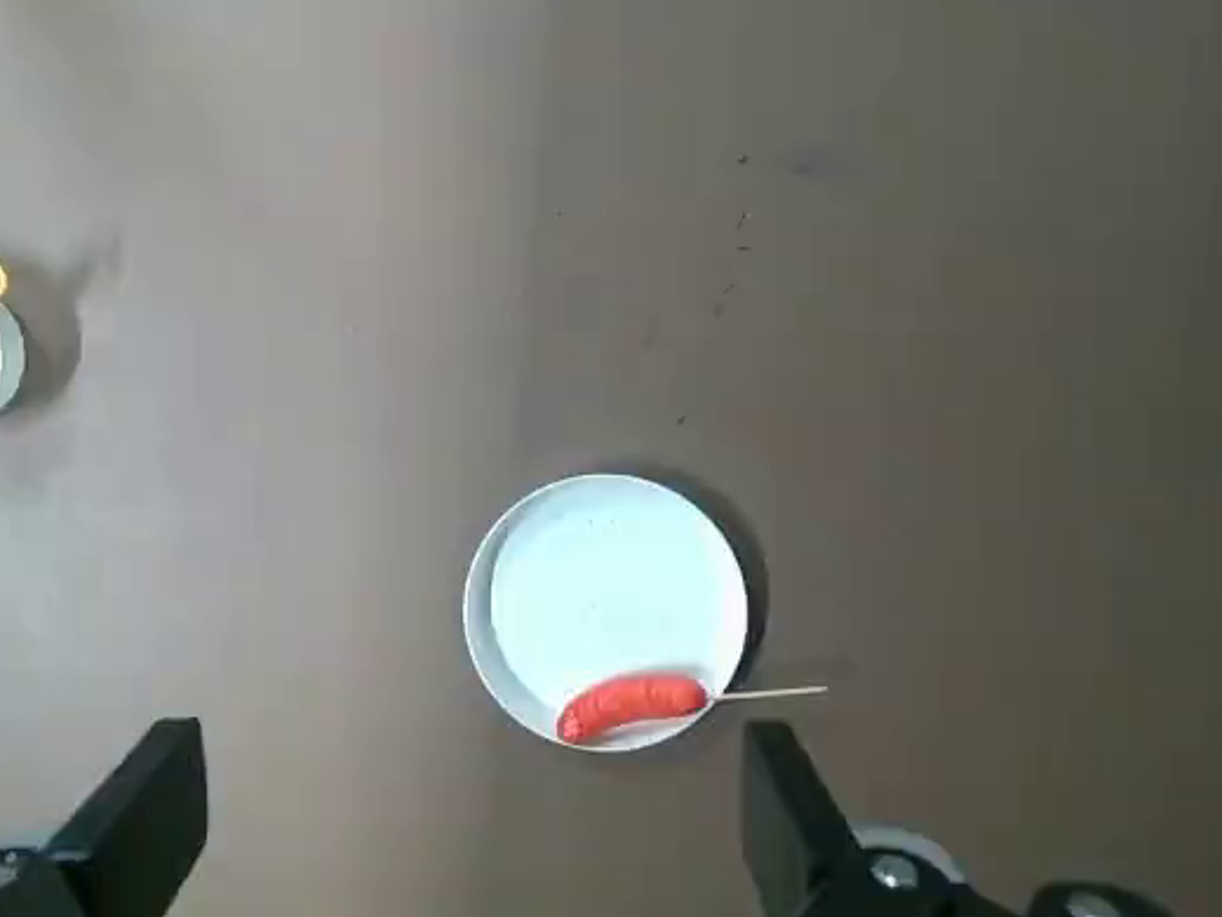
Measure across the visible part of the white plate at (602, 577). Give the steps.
Actual span ≈ 18.4 cm
Edges: (466, 640), (733, 559)
Span in the image = √((733 − 466)² + (640 − 559)²) = 279 px
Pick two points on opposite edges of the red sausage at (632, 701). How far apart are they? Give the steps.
Actual span ≈ 9.6 cm
Edges: (557, 722), (699, 683)
Span in the image = √((699 − 557)² + (722 − 683)²) = 147 px
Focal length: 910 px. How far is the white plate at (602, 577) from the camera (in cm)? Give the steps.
Depth = focal length × actual span / span in the image = 910 × 18.4 / 279 = 60.0 cm
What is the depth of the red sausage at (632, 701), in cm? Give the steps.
Depth = focal length × actual span / span in the image = 910 × 9.6 / 147 = 59.4 cm
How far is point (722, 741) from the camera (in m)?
0.61
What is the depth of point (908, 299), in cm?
58.3
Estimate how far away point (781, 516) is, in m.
0.60
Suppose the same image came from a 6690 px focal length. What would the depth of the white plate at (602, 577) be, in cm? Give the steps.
Depth = focal length × actual span / span in the image = 6690 × 18.4 / 279 = 441.2 cm
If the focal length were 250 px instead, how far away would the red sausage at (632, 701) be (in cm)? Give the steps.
Depth = focal length × actual span / span in the image = 250 × 9.6 / 147 = 16.3 cm
